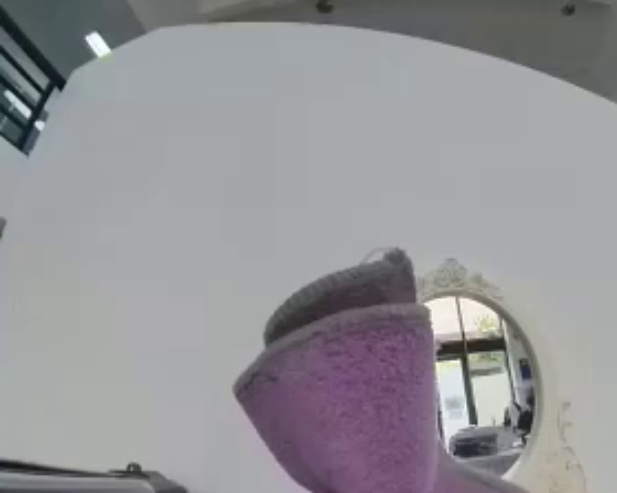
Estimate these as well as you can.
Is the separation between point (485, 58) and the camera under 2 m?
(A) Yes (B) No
(A)
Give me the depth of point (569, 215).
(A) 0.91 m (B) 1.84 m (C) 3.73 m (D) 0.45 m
(A)
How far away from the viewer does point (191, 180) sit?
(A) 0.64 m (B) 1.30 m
(B)
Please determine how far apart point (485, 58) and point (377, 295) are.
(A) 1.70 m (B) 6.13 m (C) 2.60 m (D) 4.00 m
(A)
